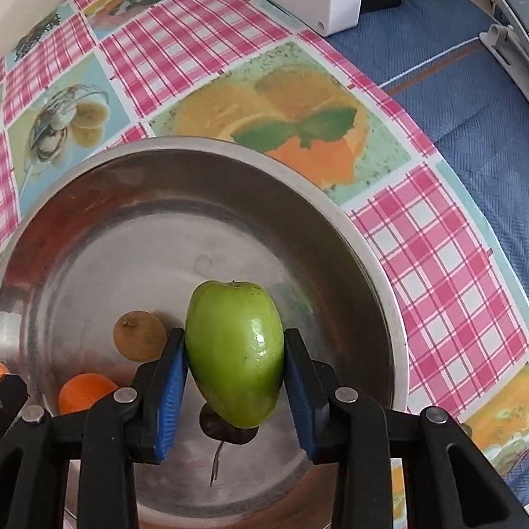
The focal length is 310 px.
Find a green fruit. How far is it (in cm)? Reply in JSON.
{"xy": [236, 350], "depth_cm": 9.8}
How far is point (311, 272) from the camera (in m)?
0.137
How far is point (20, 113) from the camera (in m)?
0.224
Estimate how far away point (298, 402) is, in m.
0.086
